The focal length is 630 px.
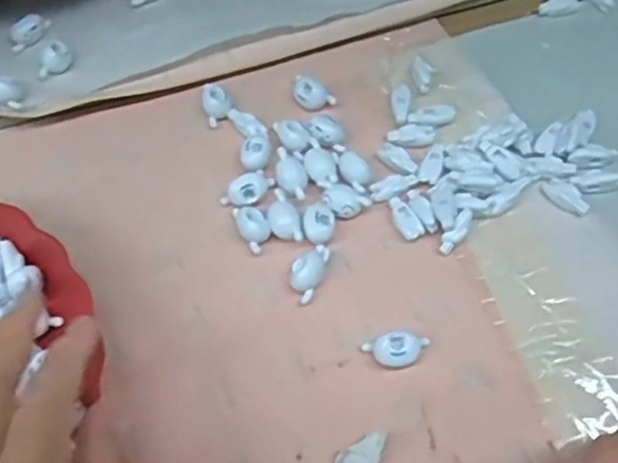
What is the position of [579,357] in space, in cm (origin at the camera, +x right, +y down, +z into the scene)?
(14.0, 6.5, 32.3)

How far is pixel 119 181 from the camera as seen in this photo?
39.2 centimetres

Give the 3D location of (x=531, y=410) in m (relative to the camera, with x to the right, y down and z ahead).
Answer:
(0.111, 0.090, 0.313)

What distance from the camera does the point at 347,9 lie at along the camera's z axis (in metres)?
0.43

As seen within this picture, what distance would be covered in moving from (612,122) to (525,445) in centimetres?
21.4

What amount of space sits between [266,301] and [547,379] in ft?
0.50

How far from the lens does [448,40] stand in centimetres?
43.2

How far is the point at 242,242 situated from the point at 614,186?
21.9 cm

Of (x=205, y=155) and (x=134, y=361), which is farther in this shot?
(x=205, y=155)

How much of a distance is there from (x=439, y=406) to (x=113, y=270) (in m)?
0.20

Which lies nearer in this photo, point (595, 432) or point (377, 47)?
point (595, 432)

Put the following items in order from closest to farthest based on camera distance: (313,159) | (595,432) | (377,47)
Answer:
(595,432) → (313,159) → (377,47)

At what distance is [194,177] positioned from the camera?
39.3 centimetres

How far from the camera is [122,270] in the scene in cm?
36.6

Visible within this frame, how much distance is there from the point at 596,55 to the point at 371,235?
20.7 centimetres

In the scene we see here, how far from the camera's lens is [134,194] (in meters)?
0.39

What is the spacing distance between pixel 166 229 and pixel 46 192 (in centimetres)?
8.2

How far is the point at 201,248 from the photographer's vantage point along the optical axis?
0.37 metres

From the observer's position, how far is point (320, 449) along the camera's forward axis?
0.31 m

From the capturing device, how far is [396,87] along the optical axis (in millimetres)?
414

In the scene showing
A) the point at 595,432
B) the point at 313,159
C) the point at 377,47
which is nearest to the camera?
the point at 595,432

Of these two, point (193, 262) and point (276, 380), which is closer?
point (276, 380)

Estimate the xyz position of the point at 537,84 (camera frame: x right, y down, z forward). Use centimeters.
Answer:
(15.0, -9.7, 41.1)
